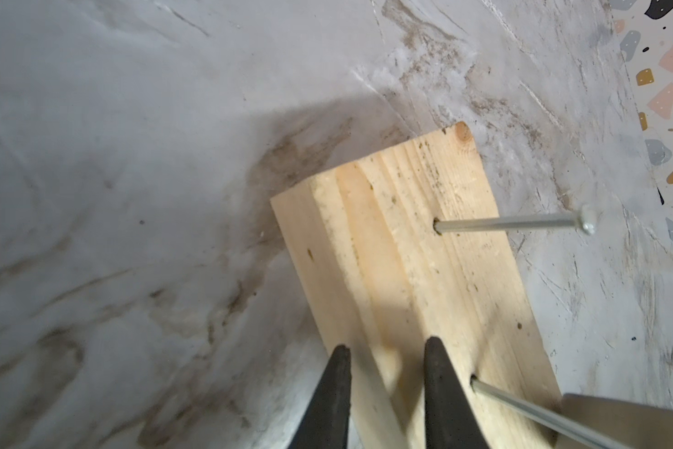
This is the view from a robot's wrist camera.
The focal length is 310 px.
How much left-right adjustment before the fingers are lined up with the wood block?
Right: 8 mm
In the tool frame, where vertically is the wood block compared with the gripper's line of pointing?
Up: 21 mm
Would the wood block remain out ahead of the end effector after it moves 20 mm forward?
Nope
